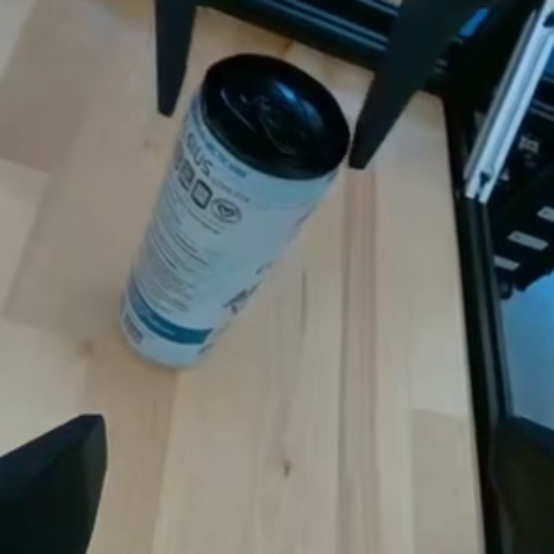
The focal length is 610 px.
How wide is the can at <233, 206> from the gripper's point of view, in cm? 5.2
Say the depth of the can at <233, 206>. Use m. 0.210
